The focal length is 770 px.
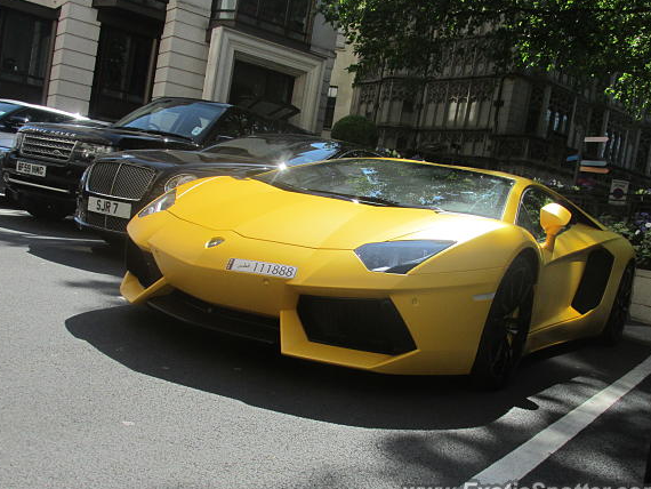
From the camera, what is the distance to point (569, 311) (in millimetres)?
5290

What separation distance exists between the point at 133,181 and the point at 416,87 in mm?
10111

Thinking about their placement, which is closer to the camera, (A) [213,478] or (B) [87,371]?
(A) [213,478]

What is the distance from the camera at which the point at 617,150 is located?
5010 centimetres

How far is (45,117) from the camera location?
11384mm

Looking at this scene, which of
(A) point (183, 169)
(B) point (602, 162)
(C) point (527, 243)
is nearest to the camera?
(C) point (527, 243)

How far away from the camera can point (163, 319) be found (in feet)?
15.5

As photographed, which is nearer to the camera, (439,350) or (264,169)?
(439,350)

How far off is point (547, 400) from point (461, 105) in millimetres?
38929

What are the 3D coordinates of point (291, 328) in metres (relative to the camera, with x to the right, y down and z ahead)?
(-0.16, 0.40, 3.69)

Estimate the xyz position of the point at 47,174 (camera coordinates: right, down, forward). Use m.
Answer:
(-2.86, -0.72, 7.88)

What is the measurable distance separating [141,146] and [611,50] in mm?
9558

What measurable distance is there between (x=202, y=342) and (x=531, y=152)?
37.4 m

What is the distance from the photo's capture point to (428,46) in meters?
15.1

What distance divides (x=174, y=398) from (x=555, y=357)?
341 cm

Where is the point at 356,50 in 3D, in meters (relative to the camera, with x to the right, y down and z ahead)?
(0.65, -3.99, 15.91)

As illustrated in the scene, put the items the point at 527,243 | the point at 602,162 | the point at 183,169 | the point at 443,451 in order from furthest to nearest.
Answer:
the point at 602,162 > the point at 183,169 > the point at 527,243 > the point at 443,451

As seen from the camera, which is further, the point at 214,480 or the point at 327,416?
the point at 327,416

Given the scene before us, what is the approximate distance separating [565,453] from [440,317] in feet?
2.72

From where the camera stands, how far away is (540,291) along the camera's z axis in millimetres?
4659

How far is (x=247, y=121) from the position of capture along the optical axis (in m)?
8.97

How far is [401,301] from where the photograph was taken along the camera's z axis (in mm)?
3607

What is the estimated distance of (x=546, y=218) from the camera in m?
4.55
